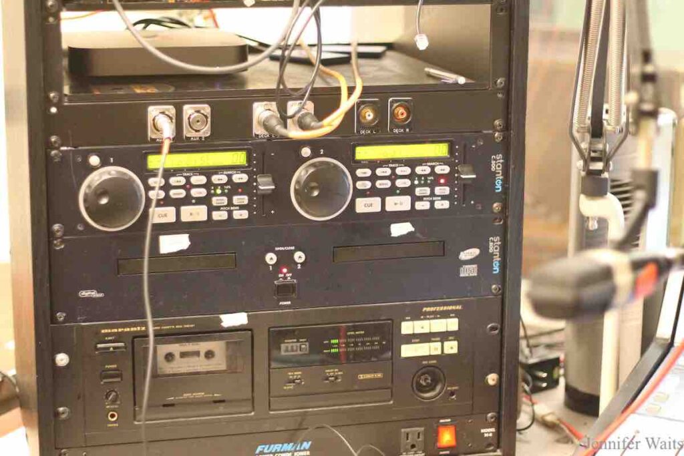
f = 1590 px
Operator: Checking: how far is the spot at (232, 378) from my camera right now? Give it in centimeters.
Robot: Approx. 183.7 cm.
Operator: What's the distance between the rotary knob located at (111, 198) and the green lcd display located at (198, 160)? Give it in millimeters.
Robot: Approx. 105 mm.
